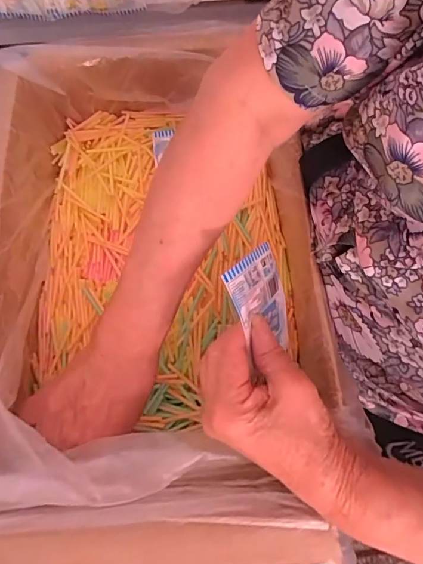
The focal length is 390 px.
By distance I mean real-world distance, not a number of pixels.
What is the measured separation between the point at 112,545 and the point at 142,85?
1.264 feet

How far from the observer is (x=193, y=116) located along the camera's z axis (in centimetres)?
24.9

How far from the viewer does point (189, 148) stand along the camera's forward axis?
254 millimetres

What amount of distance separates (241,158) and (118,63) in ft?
0.647

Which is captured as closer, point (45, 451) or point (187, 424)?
point (45, 451)

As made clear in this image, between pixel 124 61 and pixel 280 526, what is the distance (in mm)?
399

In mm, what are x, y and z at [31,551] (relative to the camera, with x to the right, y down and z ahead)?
(-110, 156, 286)

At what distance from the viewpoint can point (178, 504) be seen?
0.994 ft

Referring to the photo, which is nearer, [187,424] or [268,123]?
[268,123]

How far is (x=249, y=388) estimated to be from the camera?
273mm

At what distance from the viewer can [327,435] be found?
26.8 centimetres

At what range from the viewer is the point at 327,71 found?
7.88 inches

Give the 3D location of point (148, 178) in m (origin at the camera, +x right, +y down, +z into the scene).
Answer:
(-0.077, -0.134, 0.459)

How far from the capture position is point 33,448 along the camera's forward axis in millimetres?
297

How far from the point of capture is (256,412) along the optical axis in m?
0.266

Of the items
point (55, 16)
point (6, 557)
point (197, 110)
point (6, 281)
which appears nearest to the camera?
point (197, 110)

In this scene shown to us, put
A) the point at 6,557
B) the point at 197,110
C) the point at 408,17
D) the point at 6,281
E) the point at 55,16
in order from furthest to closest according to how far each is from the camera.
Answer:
the point at 55,16, the point at 6,281, the point at 6,557, the point at 197,110, the point at 408,17

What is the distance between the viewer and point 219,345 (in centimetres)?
30.2

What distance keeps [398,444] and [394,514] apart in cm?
16.2

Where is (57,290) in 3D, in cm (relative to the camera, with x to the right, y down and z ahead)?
(-16.9, 0.0, 44.2)

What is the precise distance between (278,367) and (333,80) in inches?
7.38

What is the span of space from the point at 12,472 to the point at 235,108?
0.279 meters

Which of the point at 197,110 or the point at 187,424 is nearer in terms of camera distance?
the point at 197,110
